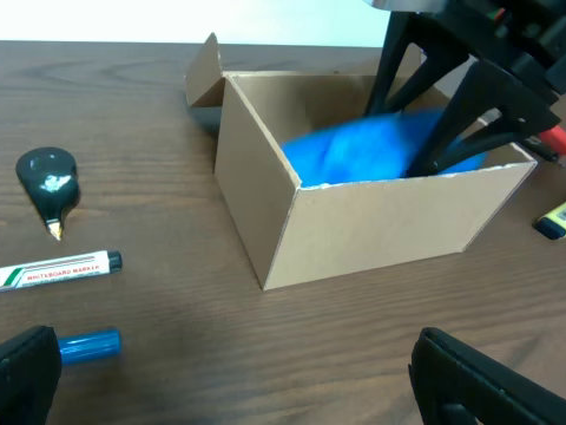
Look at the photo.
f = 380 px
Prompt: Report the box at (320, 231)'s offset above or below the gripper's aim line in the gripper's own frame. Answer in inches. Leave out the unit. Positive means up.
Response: -1.8

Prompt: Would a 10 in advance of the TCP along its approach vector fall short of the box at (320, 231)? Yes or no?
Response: No

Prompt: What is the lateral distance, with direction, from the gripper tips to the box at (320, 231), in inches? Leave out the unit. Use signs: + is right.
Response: 2.2

